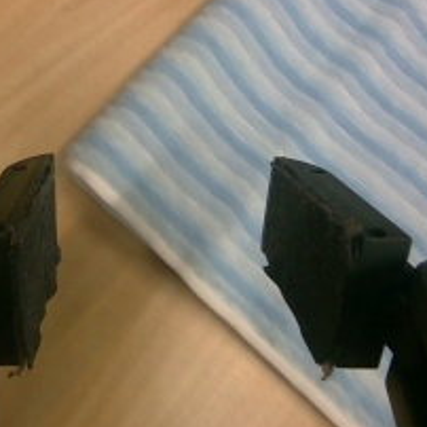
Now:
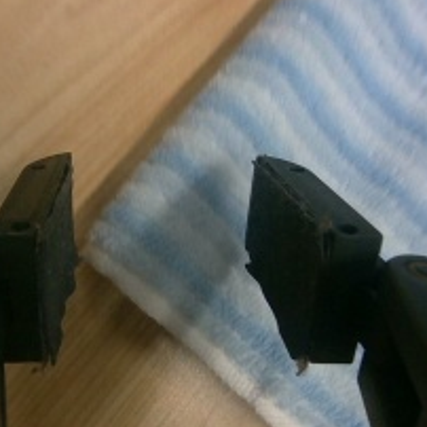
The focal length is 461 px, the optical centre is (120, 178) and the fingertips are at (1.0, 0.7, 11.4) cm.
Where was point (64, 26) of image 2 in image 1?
[60, 19]
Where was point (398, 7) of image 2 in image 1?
out of view
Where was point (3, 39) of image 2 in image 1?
[17, 26]
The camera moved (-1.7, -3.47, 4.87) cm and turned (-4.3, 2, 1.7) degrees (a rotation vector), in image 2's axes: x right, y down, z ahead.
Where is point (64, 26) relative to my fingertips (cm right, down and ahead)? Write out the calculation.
In image 1: (60, 19)
Lens distortion: small
Corrected for the turn = (60, 19) rotated by (4.3, -2, -1.7) degrees = (36, -20)
Shift in y = -20 − 26 = -46 px
Pixels from centre = -20 − 178 = -198 px
Depth = (focal length × move down − pixels from centre × move ahead) / shift = (461 × (-3.47) − (-198) × 4.87) / (-46) = (-1599.67 − (-964.26)) / (-46) = -635.41 / (-46) = 13.8 cm
Right of the camera = (x − centre x) × depth / focal length = (64 − 120) × 13.8 / 461 = -1.7 cm
Down from the camera = (y − centre y) × depth / focal length = (26 − 178) × 13.8 / 461 = -4.6 cm
Offset = (right, down, depth) − fingertips = (-1.7, -4.6, 13.8) − (1.0, 0.7, 11.4) = (-2.7, -5.3, 2.4) cm
Is that point where the fingertips would close? no
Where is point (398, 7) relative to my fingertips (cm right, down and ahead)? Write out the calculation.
In image 1: out of view, so can't triangulate
Depth ≈ 14.4 cm
Right of the camera = (x − centre x) × depth / focal length = (398 − 120) × 14.4 / 461 = 8.7 cm
Down from the camera = (y − centre y) × depth / focal length = (7 − 178) × 14.4 / 461 = -5.3 cm
Offset = (right, down, depth) − fingertips = (8.7, -5.3, 14.4) − (1.0, 0.7, 11.4) = (7.7, -6.0, 3.0) cm
Is that point where the fingertips would close? no
